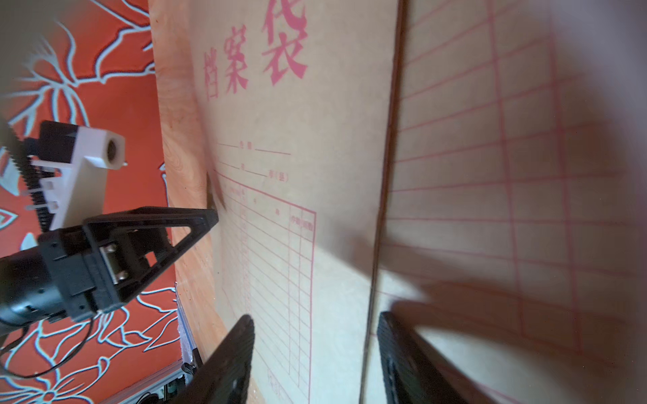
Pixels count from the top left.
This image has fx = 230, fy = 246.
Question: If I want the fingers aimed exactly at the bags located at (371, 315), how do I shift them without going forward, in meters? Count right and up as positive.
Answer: [+0.023, +0.002]

